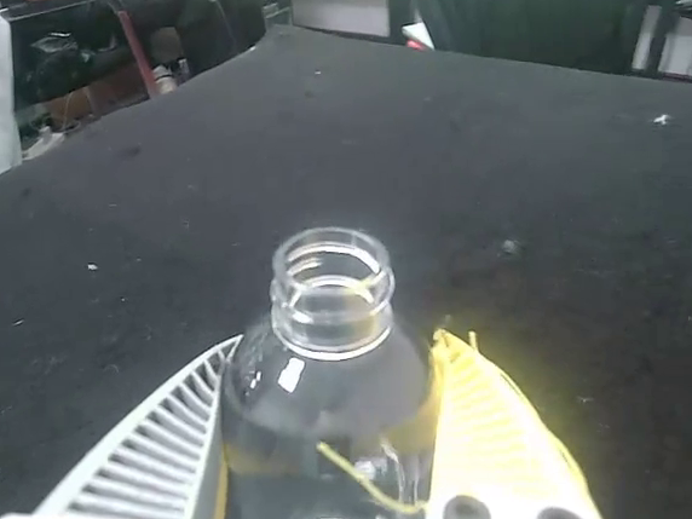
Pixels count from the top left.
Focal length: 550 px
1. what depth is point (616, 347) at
22.4 cm
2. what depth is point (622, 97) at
39.6 cm
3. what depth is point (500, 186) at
31.9 cm
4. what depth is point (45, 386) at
22.8 cm
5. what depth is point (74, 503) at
7.9 cm
